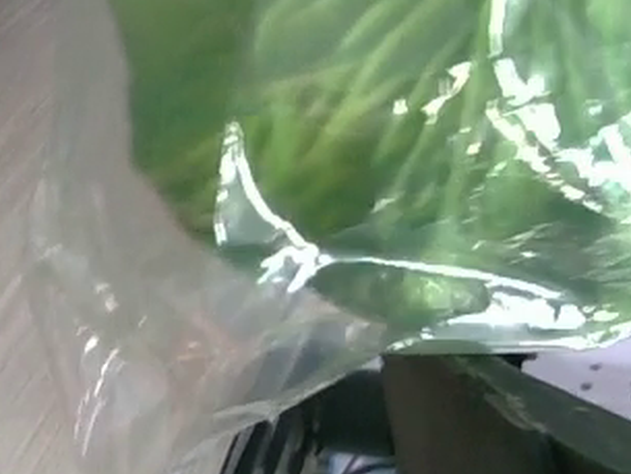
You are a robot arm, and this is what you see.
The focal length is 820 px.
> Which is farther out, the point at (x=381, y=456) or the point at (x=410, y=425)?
point at (x=381, y=456)
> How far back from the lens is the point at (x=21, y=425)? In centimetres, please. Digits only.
26.5
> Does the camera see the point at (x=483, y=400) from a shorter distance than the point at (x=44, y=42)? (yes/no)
yes
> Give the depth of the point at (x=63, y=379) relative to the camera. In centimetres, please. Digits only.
28.4
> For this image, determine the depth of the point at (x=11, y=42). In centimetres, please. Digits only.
25.5
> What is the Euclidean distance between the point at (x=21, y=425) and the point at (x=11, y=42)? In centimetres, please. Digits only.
12.8
